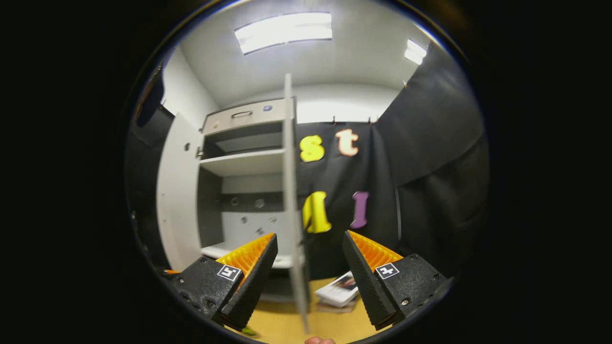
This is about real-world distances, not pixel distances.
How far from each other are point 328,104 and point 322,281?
1.55 meters

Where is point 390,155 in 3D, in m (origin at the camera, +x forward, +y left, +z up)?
(0.874, -0.593, 0.228)

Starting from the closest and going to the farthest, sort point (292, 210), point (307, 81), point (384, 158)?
1. point (292, 210)
2. point (384, 158)
3. point (307, 81)

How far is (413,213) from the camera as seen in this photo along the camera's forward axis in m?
0.69

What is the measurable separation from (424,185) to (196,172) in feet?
4.05

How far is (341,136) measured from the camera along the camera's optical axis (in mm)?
970

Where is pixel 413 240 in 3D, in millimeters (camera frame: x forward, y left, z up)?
(666, -710, -426)

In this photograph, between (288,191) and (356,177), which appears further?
(356,177)

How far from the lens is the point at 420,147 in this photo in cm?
58.4

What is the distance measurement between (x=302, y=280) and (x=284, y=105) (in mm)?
781

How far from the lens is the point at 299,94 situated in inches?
46.93

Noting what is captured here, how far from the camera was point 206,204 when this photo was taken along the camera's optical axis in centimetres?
63.8

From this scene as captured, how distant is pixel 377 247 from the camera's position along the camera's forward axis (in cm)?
10.2

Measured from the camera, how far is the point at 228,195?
0.77 meters

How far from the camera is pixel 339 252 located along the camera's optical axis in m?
0.82

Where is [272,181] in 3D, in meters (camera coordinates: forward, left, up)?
(0.775, 0.184, 0.014)

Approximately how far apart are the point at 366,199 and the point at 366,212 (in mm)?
105

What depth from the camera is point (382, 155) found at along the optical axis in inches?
36.57

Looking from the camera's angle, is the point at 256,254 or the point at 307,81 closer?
the point at 256,254

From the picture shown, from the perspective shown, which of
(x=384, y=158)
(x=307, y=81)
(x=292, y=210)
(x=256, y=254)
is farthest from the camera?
(x=307, y=81)

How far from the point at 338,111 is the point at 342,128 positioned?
27.4 cm

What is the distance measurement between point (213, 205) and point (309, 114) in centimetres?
106.9

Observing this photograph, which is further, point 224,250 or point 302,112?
point 302,112
